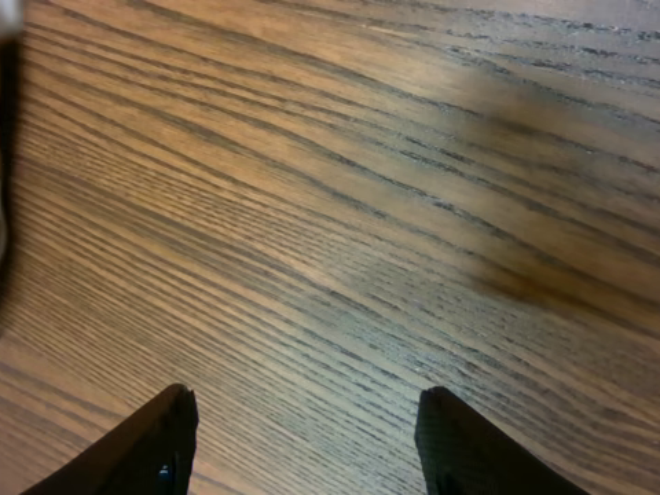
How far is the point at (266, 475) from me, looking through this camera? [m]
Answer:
Roughly 0.166 meters from the viewpoint.
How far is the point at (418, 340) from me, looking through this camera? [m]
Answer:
Roughly 0.132 meters from the viewpoint.
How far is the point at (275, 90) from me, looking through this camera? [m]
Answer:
Roughly 0.129 meters from the viewpoint.
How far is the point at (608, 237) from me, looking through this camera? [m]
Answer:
Roughly 0.110 meters from the viewpoint.
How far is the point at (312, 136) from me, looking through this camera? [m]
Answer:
Roughly 0.129 meters from the viewpoint.
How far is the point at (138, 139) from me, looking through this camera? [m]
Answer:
Roughly 0.150 meters from the viewpoint.
